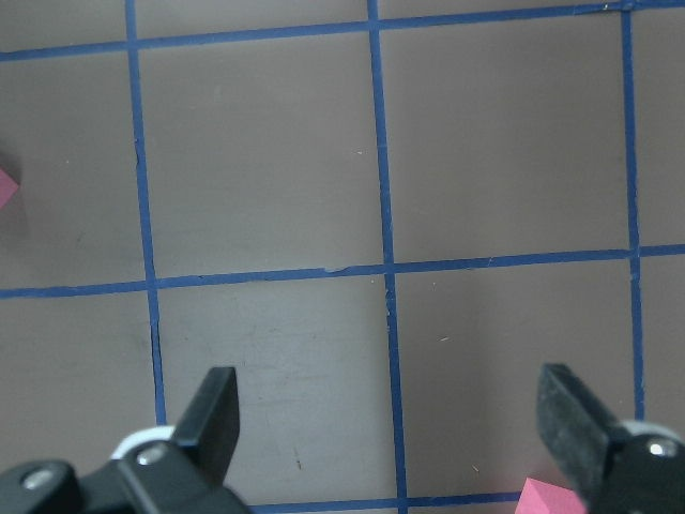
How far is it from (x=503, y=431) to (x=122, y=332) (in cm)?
39.3

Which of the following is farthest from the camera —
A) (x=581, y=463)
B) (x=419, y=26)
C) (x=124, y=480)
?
(x=419, y=26)

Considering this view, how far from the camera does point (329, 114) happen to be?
48.6 cm

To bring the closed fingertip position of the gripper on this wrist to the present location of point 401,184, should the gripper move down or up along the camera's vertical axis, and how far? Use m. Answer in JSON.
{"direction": "up", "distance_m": 0.107}

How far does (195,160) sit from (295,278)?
0.153 meters

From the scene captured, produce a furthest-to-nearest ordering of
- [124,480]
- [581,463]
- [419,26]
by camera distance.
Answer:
1. [419,26]
2. [581,463]
3. [124,480]

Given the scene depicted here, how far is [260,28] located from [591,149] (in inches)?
13.38

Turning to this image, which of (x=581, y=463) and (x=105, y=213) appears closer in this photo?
(x=581, y=463)

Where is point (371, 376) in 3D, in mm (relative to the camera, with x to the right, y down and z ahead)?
(21, 120, 497)

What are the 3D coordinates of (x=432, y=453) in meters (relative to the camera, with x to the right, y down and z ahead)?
(0.082, 0.198, 0.499)

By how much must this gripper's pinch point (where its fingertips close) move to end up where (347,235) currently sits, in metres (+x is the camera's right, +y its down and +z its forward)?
(-0.015, -0.058, 0.332)

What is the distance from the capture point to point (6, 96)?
49.3 centimetres

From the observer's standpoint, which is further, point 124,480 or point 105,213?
point 105,213

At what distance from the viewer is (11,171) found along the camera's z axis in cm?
49.6

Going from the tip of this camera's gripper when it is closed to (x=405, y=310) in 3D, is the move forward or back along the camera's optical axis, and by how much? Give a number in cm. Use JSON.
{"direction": "forward", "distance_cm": 33.4}

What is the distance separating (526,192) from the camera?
485mm

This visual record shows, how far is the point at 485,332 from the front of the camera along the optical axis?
0.492 m

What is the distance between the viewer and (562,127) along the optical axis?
0.481 meters

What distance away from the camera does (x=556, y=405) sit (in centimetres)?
13.1

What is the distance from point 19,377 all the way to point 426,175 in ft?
1.501

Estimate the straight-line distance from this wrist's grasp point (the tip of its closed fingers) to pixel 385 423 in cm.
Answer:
36.4

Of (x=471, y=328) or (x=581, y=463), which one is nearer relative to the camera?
(x=581, y=463)

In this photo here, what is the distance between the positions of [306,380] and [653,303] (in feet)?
1.142

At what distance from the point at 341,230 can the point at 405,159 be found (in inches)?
3.66

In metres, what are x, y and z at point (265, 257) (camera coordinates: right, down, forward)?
(-0.084, 0.002, 0.494)

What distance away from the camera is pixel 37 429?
20.03 inches

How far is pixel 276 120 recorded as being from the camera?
19.20 inches
